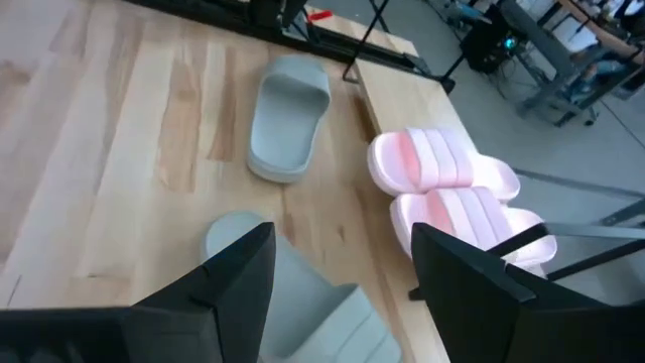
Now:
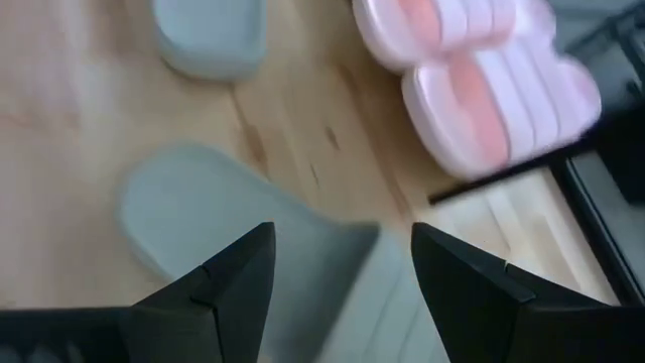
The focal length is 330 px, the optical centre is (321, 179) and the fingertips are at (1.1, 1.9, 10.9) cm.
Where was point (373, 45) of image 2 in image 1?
[376, 177]
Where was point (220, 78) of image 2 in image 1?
[277, 181]
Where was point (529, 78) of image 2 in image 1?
[478, 213]
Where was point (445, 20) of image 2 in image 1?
[425, 169]
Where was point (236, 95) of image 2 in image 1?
[284, 193]
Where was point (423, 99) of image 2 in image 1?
[402, 215]
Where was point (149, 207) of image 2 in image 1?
[221, 240]
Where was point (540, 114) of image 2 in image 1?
[485, 238]
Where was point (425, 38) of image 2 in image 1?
[412, 178]
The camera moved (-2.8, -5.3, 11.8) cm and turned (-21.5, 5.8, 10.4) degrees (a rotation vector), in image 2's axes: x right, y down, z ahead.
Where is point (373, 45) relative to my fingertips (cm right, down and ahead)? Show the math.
Same point in image 1: (376, 177)
Lens distortion: small
Without the rotation = (376, 177) rotated by (21.5, -5.8, -10.4) degrees = (332, 40)
Parallax in x = 332 - 373 = -41 px
Pixels from centre = 332 - 321 = 11 px
Depth = (focal length · move right - pixels from centre · move ahead) / parallax = (330 · (-2.8) - 11 · 11.8) / (-41) = (-924 - 129.8) / (-41) = -1053.8 / (-41) = 25.7 cm
Right of the camera = (x - centre x) · depth / focal length = (373 - 321) · 25.7 / 330 = 4.0 cm
Down from the camera = (y - centre y) · depth / focal length = (45 - 179) · 25.7 / 330 = -10.4 cm
Offset = (right, down, depth) - fingertips = (4.0, -10.4, 25.7) - (1.1, 1.9, 10.9) = (2.9, -12.3, 14.8) cm
Would closing now pinch that exact spot? no
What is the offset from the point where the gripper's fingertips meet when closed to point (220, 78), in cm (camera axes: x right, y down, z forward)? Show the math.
Same point in image 1: (277, 181)
Lens distortion: small
Without the rotation = (277, 181) rotated by (21.5, -5.8, -10.4) degrees = (227, 63)
Parallax in y = 63 - 78 = -15 px
Pixels from centre = 63 - 179 = -116 px
Depth = (focal length · move down - pixels from centre · move ahead) / parallax = (330 · (-5.3) - (-116) · 11.8) / (-15) = (-1749 - (-1368.8)) / (-15) = -380.2 / (-15) = 25.3 cm
Right of the camera = (x - centre x) · depth / focal length = (220 - 321) · 25.3 / 330 = -7.7 cm
Down from the camera = (y - centre y) · depth / focal length = (78 - 179) · 25.3 / 330 = -7.7 cm
Offset = (right, down, depth) - fingertips = (-7.7, -7.7, 25.3) - (1.1, 1.9, 10.9) = (-8.8, -9.6, 14.4) cm
Would closing now pinch that exact spot? no
